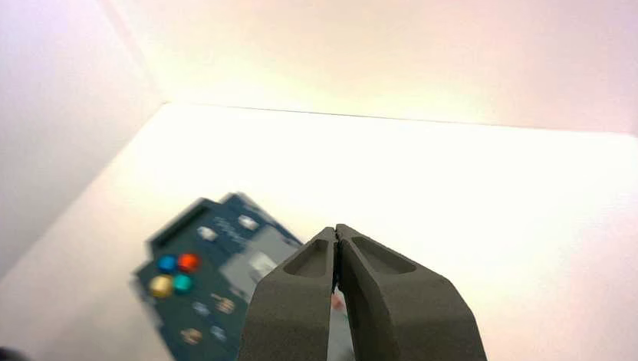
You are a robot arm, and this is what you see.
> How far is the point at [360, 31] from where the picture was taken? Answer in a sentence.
The point at [360, 31] appears at a camera distance of 24.0 inches.
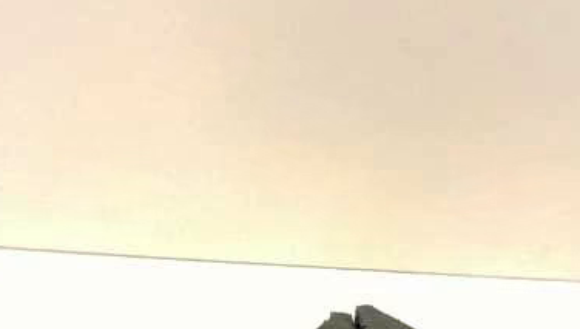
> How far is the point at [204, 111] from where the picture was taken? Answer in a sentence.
The point at [204, 111] appears at a camera distance of 26.9 inches.
